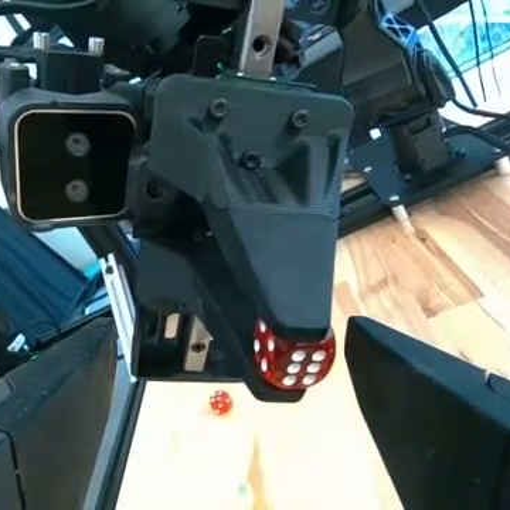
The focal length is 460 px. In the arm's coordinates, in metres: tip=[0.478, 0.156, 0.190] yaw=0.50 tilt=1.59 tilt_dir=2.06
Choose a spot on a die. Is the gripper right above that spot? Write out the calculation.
Die: at (291, 359)
Where the gripper would land: (249, 348)
Gap right in the image: about 0.009 m
Gap up in the image: about -0.011 m
Image right, in the arm's axes = (cos(yaw), sin(yaw)) = (cos(0.50), sin(0.50)) = (0.878, 0.479)
Image up, in the arm's axes = (-sin(yaw), cos(yaw)) = (-0.479, 0.878)
Move = gap right * image right + gap up * image up = 0.009 * (0.878, 0.479) + (-0.011) * (-0.479, 0.878) = (0.013, -0.005) m
Goal = tip + move = (0.478, 0.156) + (0.013, -0.005) = (0.491, 0.151) m
Distance to move = sqrt(0.013^2 + (-0.005)^2) = 0.014 m
Lined up (within 0.02 m)? 0.014 < 0.02, so yes
